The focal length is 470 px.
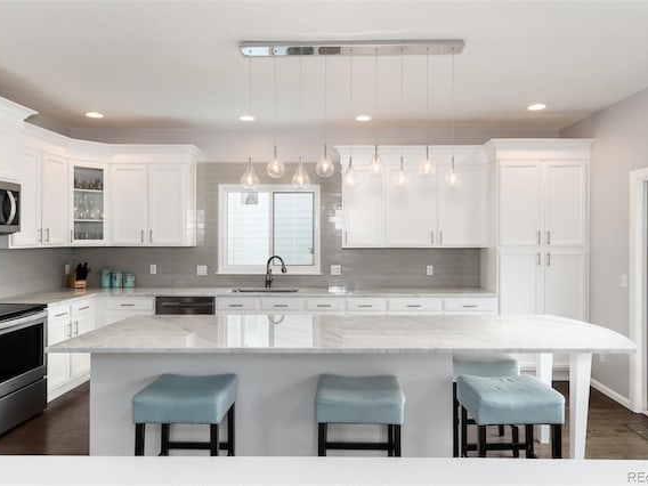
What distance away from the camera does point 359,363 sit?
261cm

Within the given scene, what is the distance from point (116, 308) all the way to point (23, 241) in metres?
1.07

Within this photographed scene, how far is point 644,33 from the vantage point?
277cm

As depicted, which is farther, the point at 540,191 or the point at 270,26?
the point at 540,191

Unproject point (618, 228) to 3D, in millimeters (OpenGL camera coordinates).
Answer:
(2626, 127, -4085)

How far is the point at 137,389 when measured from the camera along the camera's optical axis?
104 inches

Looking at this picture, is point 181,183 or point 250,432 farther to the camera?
point 181,183

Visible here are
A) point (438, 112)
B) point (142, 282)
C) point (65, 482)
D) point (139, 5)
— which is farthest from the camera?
point (142, 282)

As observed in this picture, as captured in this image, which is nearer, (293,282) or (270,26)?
(270,26)

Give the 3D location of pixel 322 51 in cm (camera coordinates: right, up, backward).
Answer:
(-1, 122, -298)

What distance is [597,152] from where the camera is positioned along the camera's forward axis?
444 centimetres

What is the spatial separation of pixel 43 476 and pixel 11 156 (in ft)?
12.3

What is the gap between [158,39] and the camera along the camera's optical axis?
2.93m

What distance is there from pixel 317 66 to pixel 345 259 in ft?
7.97

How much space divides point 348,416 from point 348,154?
3174 mm

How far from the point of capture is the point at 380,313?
461cm

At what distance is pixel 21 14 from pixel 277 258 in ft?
10.5

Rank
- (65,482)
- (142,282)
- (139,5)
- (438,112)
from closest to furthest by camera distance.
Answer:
(65,482) → (139,5) → (438,112) → (142,282)

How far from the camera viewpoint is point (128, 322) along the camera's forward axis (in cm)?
301

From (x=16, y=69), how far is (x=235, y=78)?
5.21 ft

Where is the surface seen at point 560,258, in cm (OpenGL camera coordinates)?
(235, -15, -456)

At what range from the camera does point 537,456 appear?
9.57ft

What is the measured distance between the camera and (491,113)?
4.53 metres
